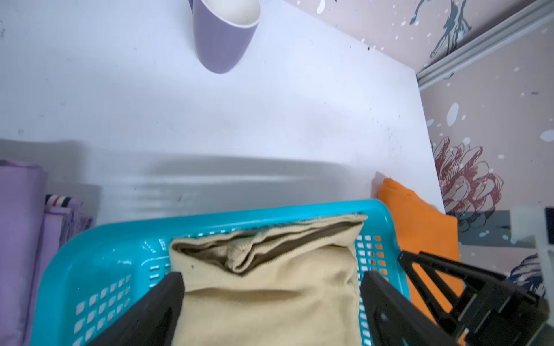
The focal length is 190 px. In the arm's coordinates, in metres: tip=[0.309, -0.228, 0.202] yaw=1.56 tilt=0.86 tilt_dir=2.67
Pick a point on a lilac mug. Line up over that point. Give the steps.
Lilac mug: pixel (226, 20)
Going straight down, the gripper lands at: (216, 250)
Error right in the picture ≈ -0.019 m (measured in the arm's xy plane; from this camera angle, the point appears right of the landing spot)
Error up in the picture ≈ 0.240 m
Picture right, in the arm's axes = (cos(yaw), sin(yaw)) = (cos(1.56), sin(1.56)) = (0.011, 1.000)
Picture up, in the arm's axes = (-sin(yaw), cos(yaw)) = (-1.000, 0.011)
Move = error right * picture right + error up * picture up = -0.019 * (0.011, 1.000) + 0.240 * (-1.000, 0.011) = (-0.240, -0.016) m
New position = tip + move = (0.309, -0.228) + (-0.240, -0.016) = (0.069, -0.244) m
Length of the move = sqrt((-0.240)^2 + (-0.016)^2) = 0.241 m
Lined up before moving (within 0.02 m)? 0.241 >= 0.02, so no
